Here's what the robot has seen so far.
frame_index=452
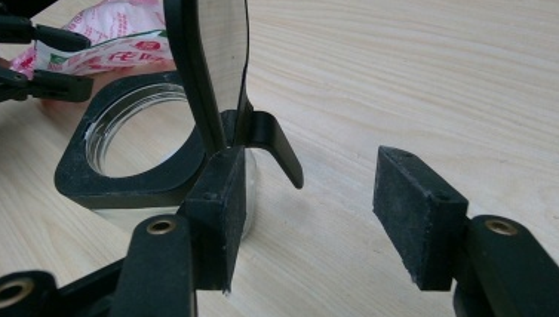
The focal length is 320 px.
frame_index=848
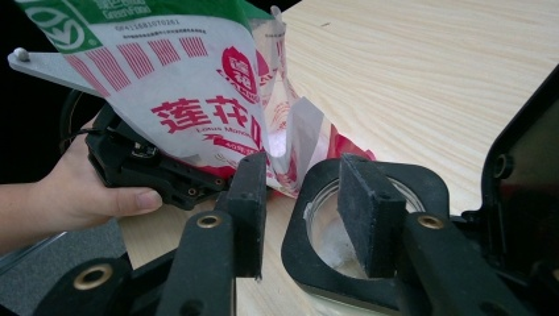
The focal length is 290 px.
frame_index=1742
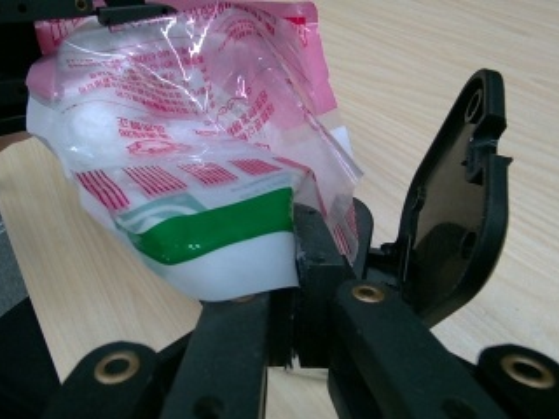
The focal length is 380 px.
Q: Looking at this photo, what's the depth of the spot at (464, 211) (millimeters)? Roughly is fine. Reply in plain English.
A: I'd estimate 83 mm.
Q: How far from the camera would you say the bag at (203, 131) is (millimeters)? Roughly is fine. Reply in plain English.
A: Approximately 141 mm.
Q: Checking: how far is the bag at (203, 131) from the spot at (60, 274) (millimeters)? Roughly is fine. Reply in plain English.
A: About 218 mm.
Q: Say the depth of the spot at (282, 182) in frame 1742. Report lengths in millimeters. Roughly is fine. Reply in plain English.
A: Roughly 91 mm.
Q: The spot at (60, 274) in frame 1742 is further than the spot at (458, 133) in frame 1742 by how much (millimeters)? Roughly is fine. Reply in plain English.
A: I'd say 180 mm.
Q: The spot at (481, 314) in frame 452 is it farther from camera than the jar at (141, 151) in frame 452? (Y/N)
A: N
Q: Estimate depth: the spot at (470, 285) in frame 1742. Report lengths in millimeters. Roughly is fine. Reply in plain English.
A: Its depth is about 81 mm.
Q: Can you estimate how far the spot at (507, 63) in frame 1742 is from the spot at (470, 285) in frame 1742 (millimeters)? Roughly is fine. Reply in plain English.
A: About 350 mm.
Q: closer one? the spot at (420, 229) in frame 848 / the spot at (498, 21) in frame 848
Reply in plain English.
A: The spot at (420, 229) in frame 848 is the nearer one.
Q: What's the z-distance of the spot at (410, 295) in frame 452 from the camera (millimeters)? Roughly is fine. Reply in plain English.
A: About 165 mm from the camera.
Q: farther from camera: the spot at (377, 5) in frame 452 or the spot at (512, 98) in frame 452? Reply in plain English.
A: Looks like the spot at (377, 5) in frame 452.
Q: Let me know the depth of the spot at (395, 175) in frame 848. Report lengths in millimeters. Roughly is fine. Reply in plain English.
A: Maybe 150 mm.
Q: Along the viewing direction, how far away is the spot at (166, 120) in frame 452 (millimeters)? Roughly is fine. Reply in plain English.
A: The spot at (166, 120) in frame 452 sits about 201 mm away.
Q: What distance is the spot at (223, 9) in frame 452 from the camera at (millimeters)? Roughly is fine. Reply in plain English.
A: Estimated at 92 mm.
